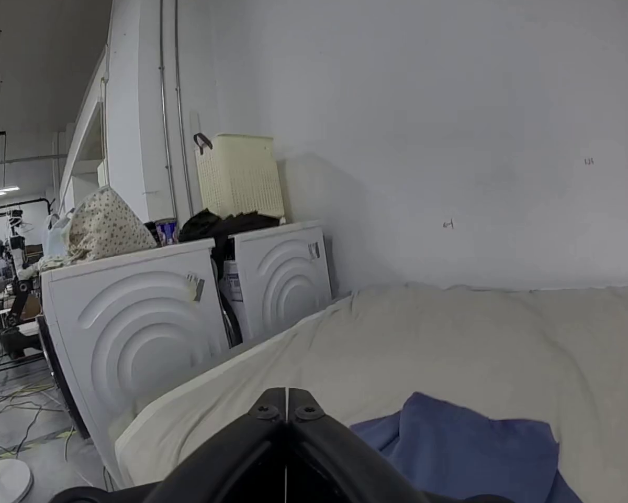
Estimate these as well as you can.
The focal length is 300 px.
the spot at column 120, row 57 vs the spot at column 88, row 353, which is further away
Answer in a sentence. I think the spot at column 120, row 57.
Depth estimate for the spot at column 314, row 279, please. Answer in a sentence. I'd say 1.40 m.
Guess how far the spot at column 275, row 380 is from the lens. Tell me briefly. 0.63 m or so.
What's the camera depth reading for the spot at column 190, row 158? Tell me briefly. About 1.86 m.
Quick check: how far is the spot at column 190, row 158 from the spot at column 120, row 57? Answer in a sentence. The distance is about 1.20 m.
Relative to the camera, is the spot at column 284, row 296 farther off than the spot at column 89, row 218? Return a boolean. true
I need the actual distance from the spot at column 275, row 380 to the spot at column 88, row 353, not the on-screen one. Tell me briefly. About 0.52 m apart.
